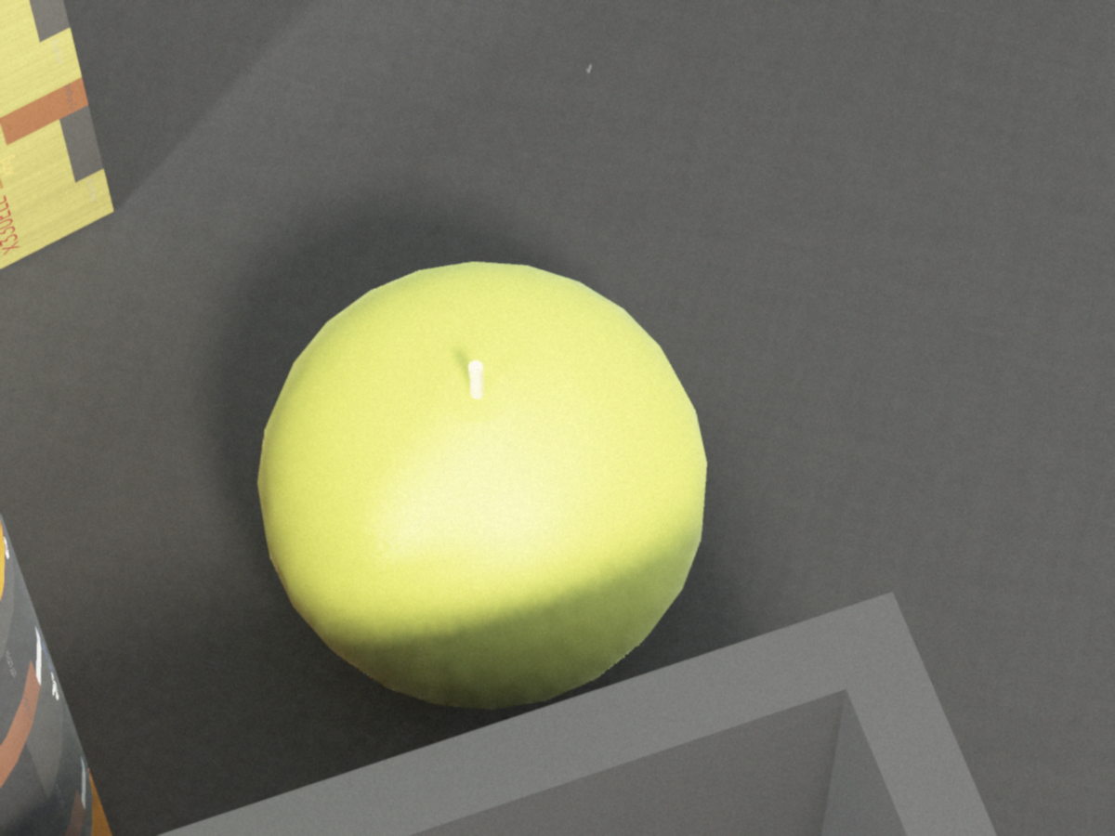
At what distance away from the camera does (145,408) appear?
0.74m

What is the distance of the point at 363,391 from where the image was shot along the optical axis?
660mm

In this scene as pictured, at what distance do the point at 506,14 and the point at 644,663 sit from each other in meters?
0.15

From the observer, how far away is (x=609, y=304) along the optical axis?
68.2cm

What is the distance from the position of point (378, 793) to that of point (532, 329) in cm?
11.7

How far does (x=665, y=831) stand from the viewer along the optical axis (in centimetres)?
61.4

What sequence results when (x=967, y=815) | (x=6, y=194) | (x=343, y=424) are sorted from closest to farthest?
(x=967, y=815), (x=343, y=424), (x=6, y=194)

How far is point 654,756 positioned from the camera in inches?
22.84

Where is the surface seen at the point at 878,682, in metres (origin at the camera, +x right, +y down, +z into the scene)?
(0.051, 0.042, 0.584)

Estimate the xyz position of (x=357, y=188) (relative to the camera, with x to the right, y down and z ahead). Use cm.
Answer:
(-4.2, -4.8, 76.2)

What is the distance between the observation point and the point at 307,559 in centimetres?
66.5

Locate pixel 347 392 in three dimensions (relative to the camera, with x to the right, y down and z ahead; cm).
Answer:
(-3.8, -0.5, 66.1)

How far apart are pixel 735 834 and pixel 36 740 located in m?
0.12

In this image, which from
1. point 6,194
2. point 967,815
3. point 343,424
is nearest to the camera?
point 967,815

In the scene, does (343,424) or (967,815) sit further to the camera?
(343,424)

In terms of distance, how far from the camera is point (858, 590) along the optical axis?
72.1cm

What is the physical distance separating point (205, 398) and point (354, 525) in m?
0.10

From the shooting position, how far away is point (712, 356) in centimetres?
74.4

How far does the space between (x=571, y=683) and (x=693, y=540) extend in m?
0.04

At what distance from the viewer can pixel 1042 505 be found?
0.73 metres

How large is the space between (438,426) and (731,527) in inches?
3.76

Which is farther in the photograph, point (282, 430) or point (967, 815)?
point (282, 430)

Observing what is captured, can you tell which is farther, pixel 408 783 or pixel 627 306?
pixel 627 306
